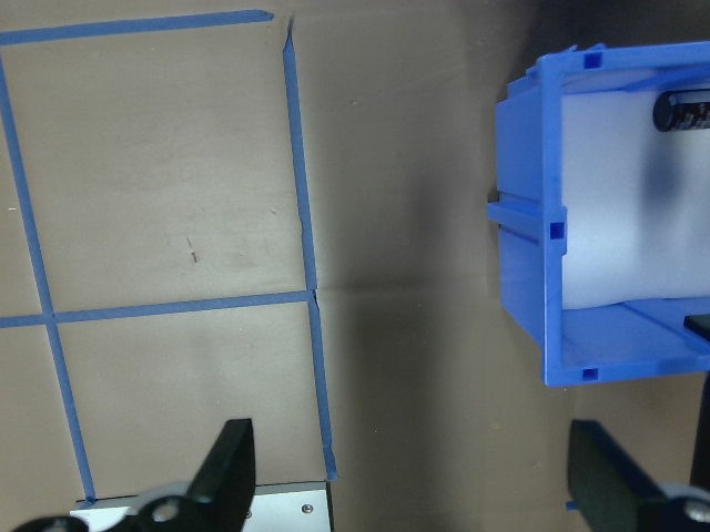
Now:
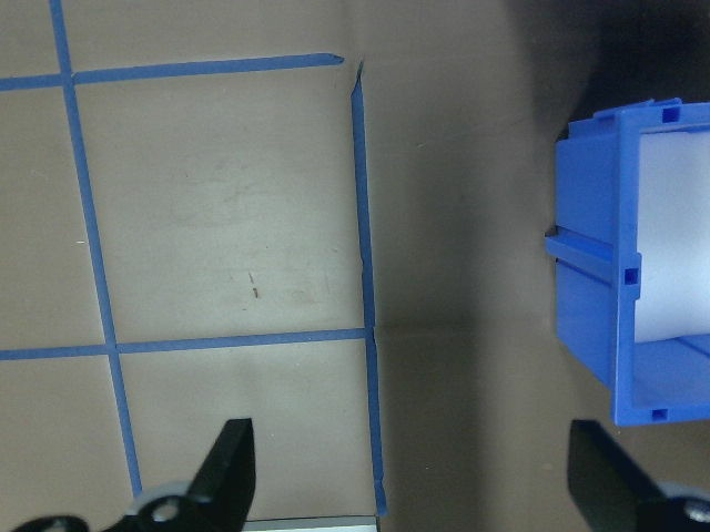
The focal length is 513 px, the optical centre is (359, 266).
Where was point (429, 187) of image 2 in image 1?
[366, 146]
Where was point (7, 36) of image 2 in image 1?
out of view
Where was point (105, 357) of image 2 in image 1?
[43, 327]
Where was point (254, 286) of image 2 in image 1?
[192, 250]
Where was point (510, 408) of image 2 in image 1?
[455, 369]
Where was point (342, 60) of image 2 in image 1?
[272, 16]
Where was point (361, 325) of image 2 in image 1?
[302, 287]
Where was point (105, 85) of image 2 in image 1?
[31, 46]
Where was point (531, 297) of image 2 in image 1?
[473, 256]
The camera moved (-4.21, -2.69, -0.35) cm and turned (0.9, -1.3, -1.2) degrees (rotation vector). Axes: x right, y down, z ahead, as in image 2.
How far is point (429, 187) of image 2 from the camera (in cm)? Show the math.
Match in image 1: (366, 146)
Lens distortion: small
Without the rotation = (366, 146) rotated by (-0.9, 1.3, 1.2) degrees = (380, 155)
Parallax in x = 380 - 429 = -49 px
Pixels from centre = 380 - 359 = 21 px
Depth = (focal length * move right - pixels from centre * move ahead) / parallax = (513 * (-4.21) - 21 * (-0.35)) / (-49) = (-2159.73 - (-7.35)) / (-49) = -2152.38 / (-49) = 43.9 cm
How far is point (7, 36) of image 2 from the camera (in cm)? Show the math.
Match in image 1: out of view, so can't triangulate
Depth by eye: about 42.1 cm
